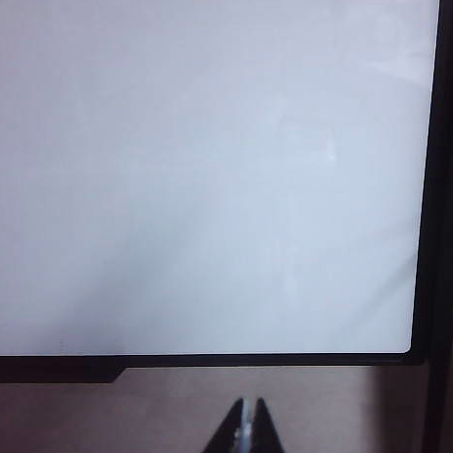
[request] How far are the tips of the gripper jaws from the whiteboard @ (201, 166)?
[reply] I estimate 31.6 cm.
